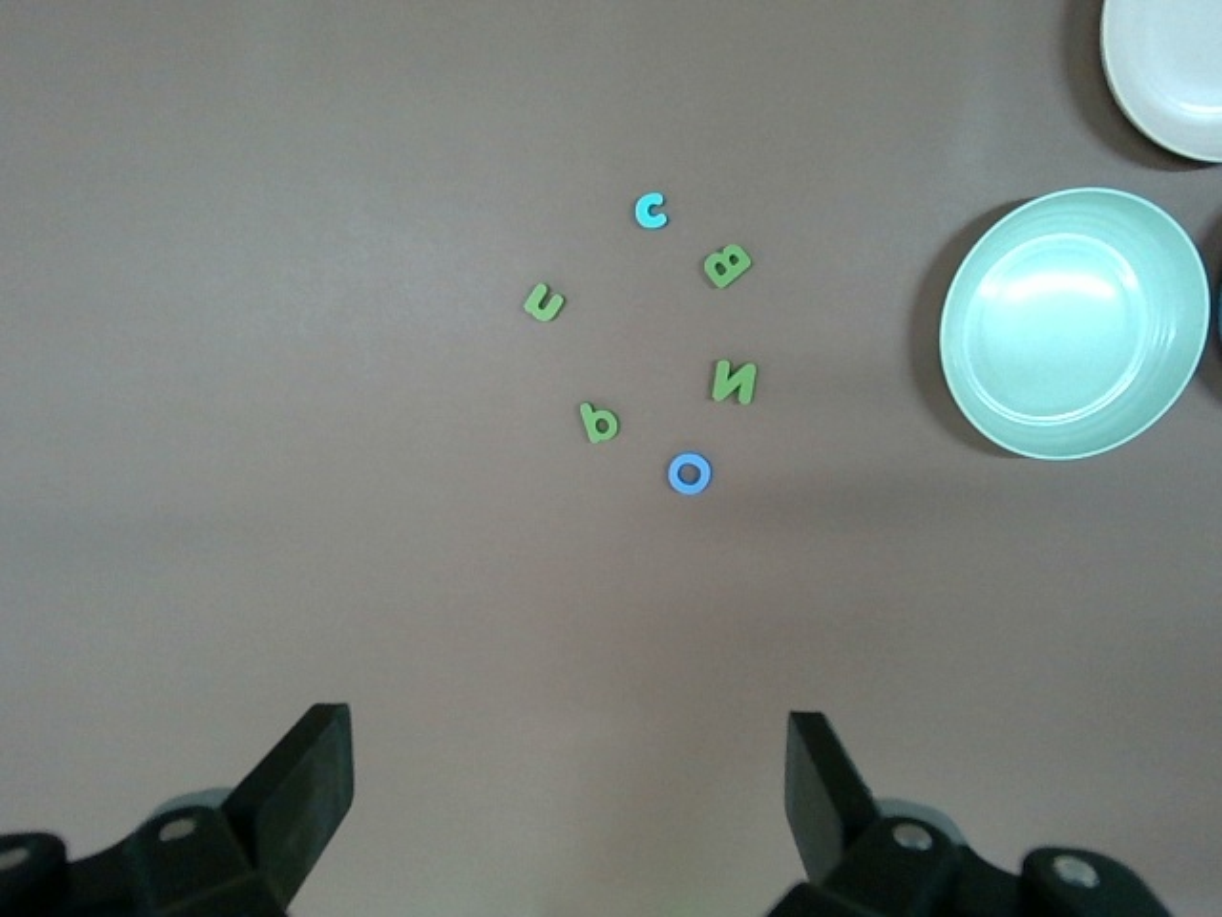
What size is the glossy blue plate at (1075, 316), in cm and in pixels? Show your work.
Actual size ≈ 19.4 cm
Edges: (985, 234), (1162, 411)
Size in pixels = √((1162 - 985)² + (411 - 234)²) = 250 px
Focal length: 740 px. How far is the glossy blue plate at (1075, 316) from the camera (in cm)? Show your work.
Depth = focal length × actual size / size in pixels = 740 × 19.4 / 250 = 57.4 cm
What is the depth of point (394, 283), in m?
0.57
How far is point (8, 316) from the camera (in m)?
0.57
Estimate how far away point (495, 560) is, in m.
0.61
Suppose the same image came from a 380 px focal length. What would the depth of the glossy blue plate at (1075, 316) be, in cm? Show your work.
Depth = focal length × actual size / size in pixels = 380 × 19.4 / 250 = 29.5 cm
